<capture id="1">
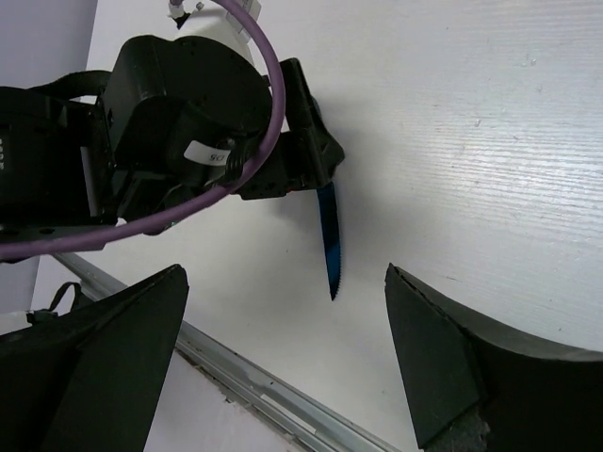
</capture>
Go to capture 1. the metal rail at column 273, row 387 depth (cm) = 40
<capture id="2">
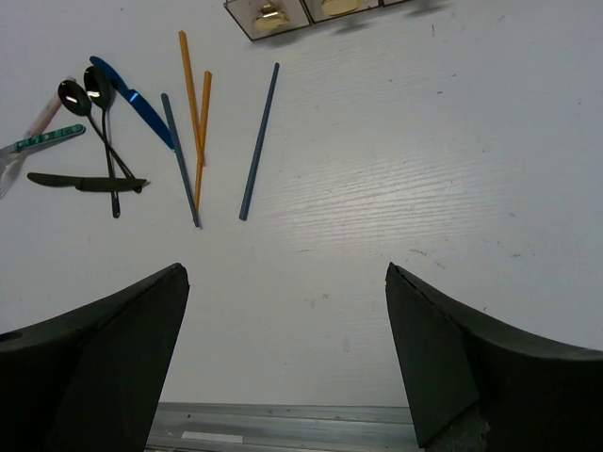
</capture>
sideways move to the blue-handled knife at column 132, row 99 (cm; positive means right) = -22
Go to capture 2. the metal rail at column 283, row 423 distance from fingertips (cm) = 29
